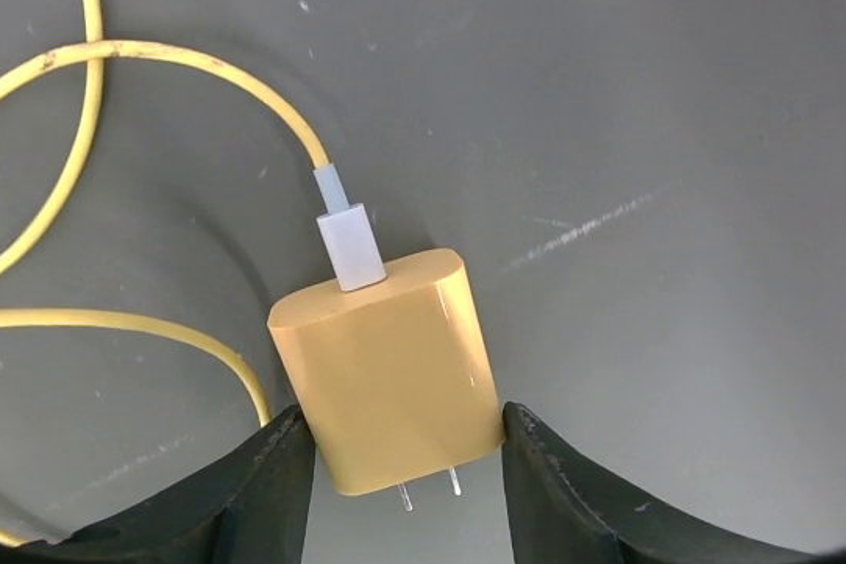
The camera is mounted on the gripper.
Compared to 2.2 cm, is the yellow adapter block wider?
Answer: Yep
Estimate depth: the yellow adapter block. Tell me briefly.
Answer: 12.5 cm or so.
